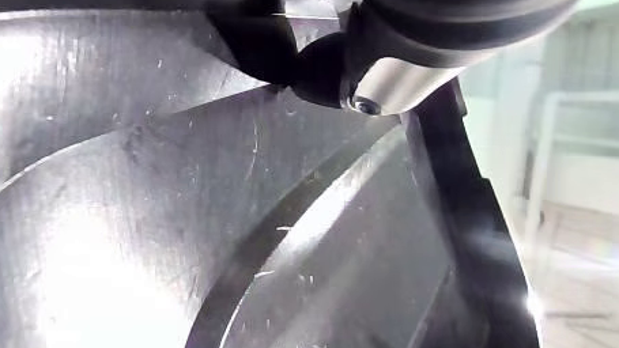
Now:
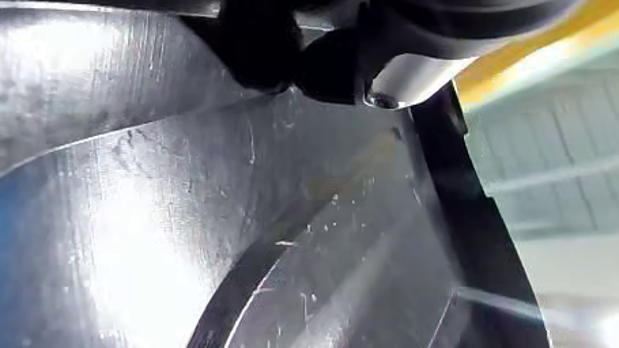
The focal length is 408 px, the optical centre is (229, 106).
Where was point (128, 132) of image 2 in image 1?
moved
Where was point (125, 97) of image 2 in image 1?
moved
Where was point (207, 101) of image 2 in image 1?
moved
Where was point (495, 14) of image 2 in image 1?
on the gripper
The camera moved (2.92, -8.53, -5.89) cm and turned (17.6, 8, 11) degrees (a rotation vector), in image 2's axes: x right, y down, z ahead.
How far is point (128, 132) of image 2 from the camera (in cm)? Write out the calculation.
Same point in image 1: it moved, so can't triangulate
Depth by eye: about 8.2 cm
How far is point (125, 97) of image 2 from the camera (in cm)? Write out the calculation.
Same point in image 1: it moved, so can't triangulate
Depth by eye: about 8.0 cm
